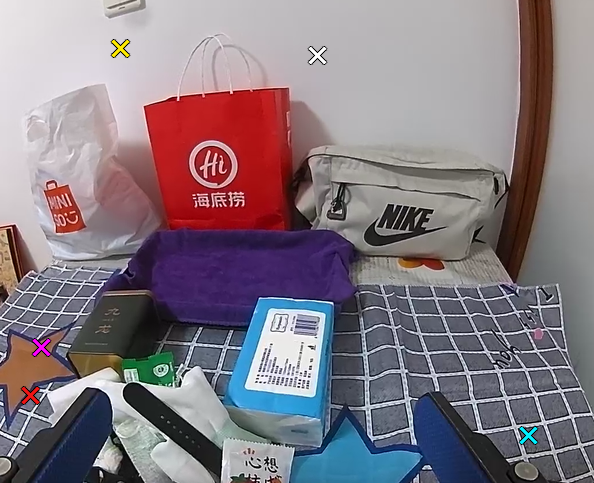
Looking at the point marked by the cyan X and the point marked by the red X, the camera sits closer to the point marked by the cyan X.
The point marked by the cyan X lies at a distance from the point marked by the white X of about 66.7cm.
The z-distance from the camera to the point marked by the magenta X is 39.5cm.
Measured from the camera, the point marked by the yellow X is 58.9cm away.
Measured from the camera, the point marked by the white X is 60.1cm away.
